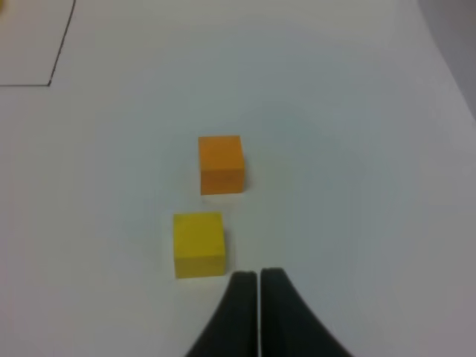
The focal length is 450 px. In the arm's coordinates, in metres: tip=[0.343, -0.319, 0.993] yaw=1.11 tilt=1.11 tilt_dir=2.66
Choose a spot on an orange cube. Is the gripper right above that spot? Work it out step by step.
Orange cube: at (221, 163)
Where the gripper would land: below the image
Error right in the image: about -0.002 m
Error up in the image: about 0.223 m
Image right, in the arm's axes = (cos(yaw), sin(yaw)) = (cos(1.11), sin(1.11)) = (0.445, 0.896)
Image up, in the arm's axes = (-sin(yaw), cos(yaw)) = (-0.896, 0.445)
Move = error right * image right + error up * image up = -0.002 * (0.445, 0.896) + 0.223 * (-0.896, 0.445) = (-0.201, 0.097) m
New position = tip + move = (0.343, -0.319) + (-0.201, 0.097) = (0.142, -0.222) m
Distance to move = sqrt((-0.201)^2 + 0.097^2) = 0.223 m
Lined up (within 0.02 m)? 0.223 >= 0.02, so no
